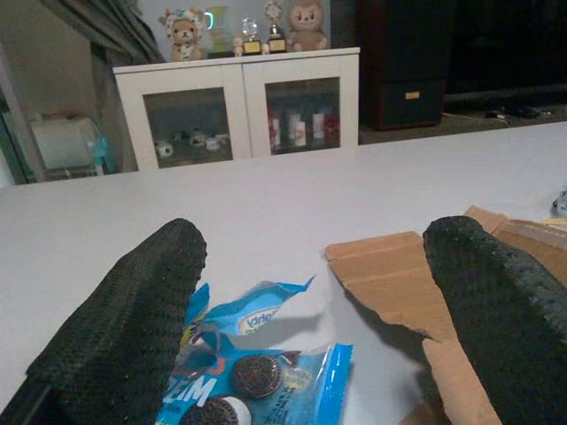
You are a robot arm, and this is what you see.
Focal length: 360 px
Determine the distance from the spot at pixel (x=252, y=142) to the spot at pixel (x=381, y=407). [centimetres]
100.9 cm.

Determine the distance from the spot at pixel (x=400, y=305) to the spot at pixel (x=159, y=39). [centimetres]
135.3 cm.

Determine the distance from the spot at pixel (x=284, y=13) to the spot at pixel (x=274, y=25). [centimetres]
6.0 cm.

